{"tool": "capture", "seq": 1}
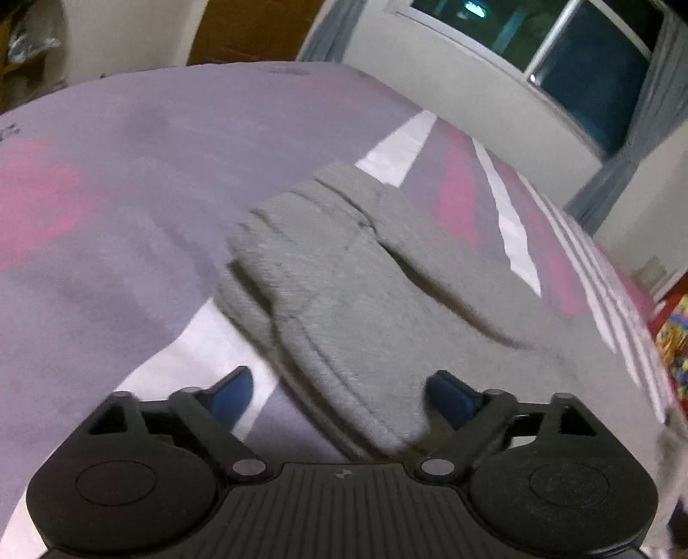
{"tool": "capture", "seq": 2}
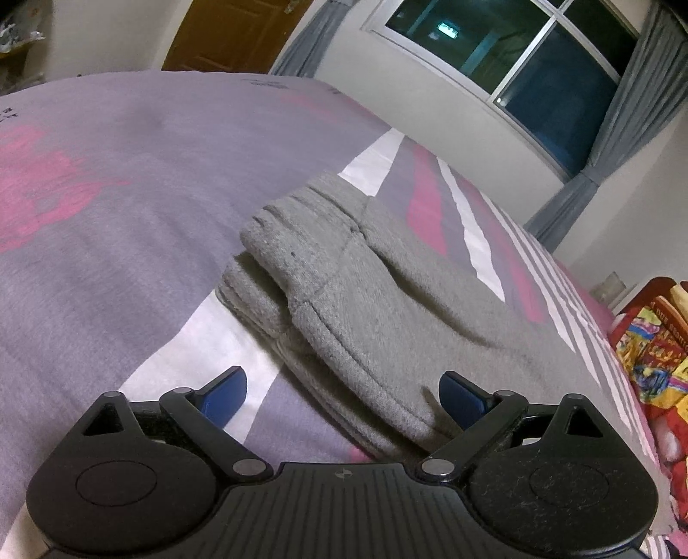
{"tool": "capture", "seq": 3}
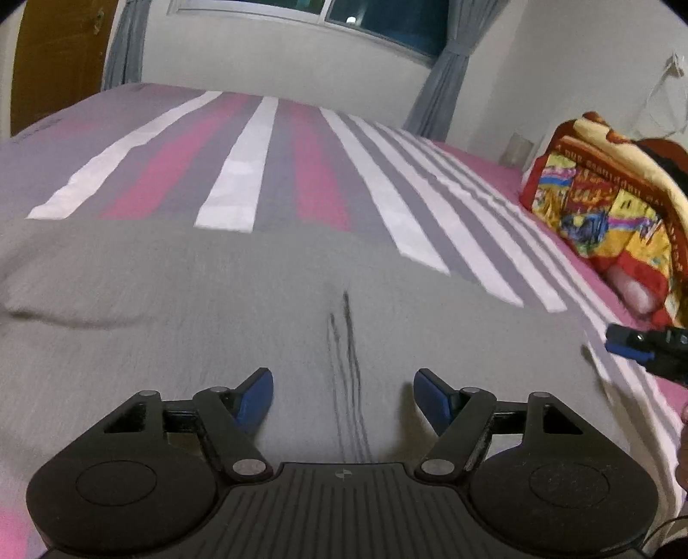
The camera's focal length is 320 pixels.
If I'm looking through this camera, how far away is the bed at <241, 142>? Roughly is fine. 49 centimetres
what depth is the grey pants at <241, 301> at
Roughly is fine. 20 centimetres
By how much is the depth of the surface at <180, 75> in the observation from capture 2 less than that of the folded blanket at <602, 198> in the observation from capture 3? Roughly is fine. 28 centimetres
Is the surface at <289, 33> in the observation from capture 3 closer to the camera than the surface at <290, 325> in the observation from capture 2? no
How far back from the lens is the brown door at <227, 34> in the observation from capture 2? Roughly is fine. 141 centimetres
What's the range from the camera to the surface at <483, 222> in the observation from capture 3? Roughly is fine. 52 centimetres
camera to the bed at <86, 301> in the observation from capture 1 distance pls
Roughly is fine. 11 centimetres
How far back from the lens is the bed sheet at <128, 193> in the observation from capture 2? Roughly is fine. 15 centimetres
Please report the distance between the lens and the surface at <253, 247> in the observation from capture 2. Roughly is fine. 14 centimetres
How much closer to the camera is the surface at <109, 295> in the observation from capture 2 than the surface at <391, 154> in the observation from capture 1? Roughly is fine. 29 centimetres
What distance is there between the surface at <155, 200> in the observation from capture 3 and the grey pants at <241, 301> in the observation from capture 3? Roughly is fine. 19 centimetres
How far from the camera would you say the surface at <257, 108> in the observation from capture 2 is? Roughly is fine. 38 centimetres
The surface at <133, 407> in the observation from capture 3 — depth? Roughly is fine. 8 centimetres
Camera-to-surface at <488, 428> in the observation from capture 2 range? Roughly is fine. 8 centimetres
